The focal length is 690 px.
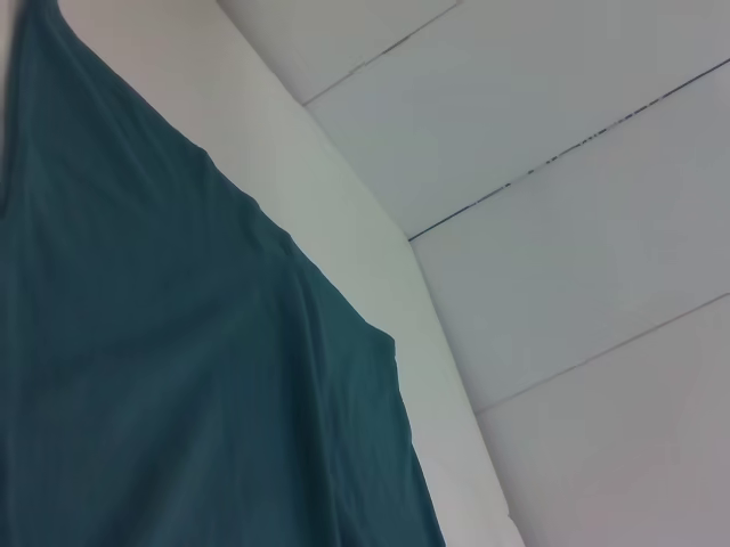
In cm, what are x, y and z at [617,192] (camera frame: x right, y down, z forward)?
(44.7, -14.9, 120.5)

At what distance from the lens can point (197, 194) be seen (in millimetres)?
554

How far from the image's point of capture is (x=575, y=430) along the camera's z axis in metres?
1.048

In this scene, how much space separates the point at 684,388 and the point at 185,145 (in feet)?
2.587

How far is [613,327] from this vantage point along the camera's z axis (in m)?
1.095

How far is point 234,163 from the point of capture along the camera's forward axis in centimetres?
67.6

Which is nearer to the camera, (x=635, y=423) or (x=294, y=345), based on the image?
(x=294, y=345)

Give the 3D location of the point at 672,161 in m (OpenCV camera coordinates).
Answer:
(0.530, -0.198, 1.183)

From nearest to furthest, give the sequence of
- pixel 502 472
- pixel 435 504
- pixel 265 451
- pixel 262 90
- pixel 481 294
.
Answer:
pixel 265 451 < pixel 435 504 < pixel 262 90 < pixel 502 472 < pixel 481 294

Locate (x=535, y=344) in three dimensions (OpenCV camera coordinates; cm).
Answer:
(29.2, 10.9, 114.3)

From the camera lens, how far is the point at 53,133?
16.15 inches

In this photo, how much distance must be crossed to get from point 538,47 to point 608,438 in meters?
0.616

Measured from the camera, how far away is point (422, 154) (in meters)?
1.222

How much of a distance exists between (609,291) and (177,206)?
82.1 centimetres

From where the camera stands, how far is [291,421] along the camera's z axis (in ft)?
1.633

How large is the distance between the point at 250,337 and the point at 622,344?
747 mm

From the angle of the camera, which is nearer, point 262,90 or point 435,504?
point 435,504

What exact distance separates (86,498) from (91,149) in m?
0.236

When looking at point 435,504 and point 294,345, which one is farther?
point 435,504

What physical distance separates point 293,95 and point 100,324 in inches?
30.98

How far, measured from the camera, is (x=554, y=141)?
126.6cm

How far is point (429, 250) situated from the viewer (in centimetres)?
133.9

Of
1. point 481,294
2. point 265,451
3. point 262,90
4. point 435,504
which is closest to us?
point 265,451
